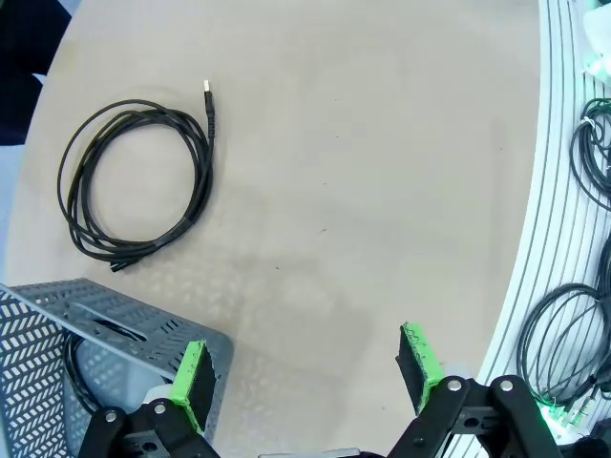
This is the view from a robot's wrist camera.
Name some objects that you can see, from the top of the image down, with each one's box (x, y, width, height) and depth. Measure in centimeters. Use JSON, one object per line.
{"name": "coiled black cable", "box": [56, 82, 160, 190], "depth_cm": 31.6}
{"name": "gray plastic basket", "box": [0, 279, 233, 179], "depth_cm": 22.0}
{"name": "coiled black cable", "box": [516, 283, 95, 125], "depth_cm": 46.2}
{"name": "coiled black cable", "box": [62, 319, 83, 96], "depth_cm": 32.2}

